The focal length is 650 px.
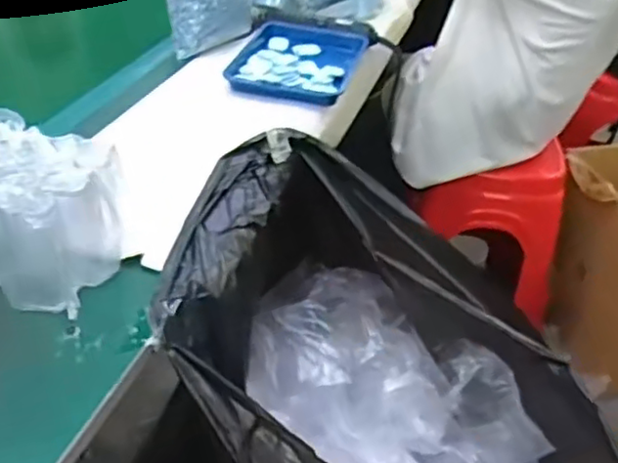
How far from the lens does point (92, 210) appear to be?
540 millimetres

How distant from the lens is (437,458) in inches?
28.35

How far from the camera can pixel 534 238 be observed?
132.0 cm

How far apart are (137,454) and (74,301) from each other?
0.564m

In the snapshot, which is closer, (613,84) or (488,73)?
(488,73)

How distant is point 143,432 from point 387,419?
1.565ft

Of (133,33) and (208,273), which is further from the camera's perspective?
(133,33)

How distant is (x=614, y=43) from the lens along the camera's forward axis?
1169 millimetres

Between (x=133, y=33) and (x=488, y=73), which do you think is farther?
(x=133, y=33)

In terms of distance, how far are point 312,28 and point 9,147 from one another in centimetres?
59.8

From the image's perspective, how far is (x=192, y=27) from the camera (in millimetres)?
949

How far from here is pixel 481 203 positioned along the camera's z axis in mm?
1332

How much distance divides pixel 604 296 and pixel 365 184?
0.844 m

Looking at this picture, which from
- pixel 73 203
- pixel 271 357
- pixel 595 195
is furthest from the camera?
pixel 595 195

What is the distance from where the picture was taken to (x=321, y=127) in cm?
85.9

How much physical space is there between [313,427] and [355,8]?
2.365 feet

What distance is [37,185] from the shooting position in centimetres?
52.3

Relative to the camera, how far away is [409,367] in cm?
77.1

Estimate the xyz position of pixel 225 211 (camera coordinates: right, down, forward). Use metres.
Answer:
(-0.086, -0.021, 0.670)

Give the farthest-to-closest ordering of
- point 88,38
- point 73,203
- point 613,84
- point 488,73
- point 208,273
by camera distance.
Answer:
point 88,38
point 613,84
point 488,73
point 208,273
point 73,203

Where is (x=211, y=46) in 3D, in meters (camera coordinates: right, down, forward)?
(-0.145, -0.276, 0.969)

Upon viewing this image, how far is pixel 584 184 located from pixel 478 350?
0.754 metres

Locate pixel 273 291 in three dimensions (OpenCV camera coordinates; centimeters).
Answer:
(-5.3, 9.0, 97.0)
